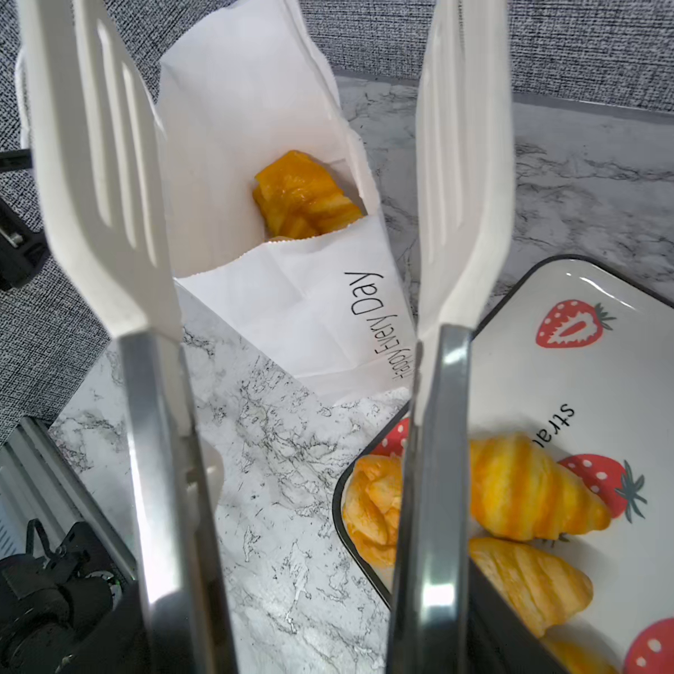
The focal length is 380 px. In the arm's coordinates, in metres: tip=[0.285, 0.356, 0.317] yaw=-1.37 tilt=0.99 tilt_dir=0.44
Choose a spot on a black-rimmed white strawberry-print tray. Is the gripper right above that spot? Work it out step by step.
Black-rimmed white strawberry-print tray: at (668, 374)
Spot straight below the gripper: (436, 542)
Gap right in the picture ≈ 0.213 m
Gap up in the picture ≈ 0.122 m
Picture right, in the arm's axes = (cos(yaw), sin(yaw)) = (cos(-1.37), sin(-1.37)) = (0.199, -0.980)
Picture up, in the arm's axes = (-sin(yaw), cos(yaw)) = (0.980, 0.199)
Move = gap right * picture right + gap up * picture up = 0.213 * (0.199, -0.980) + 0.122 * (0.980, 0.199) = (0.162, -0.184) m
New position = tip + move = (0.285, 0.356) + (0.162, -0.184) = (0.447, 0.172) m
Length of the move = sqrt(0.162^2 + (-0.184)^2) = 0.245 m
Lined up (within 0.02 m)? 0.245 >= 0.02, so no
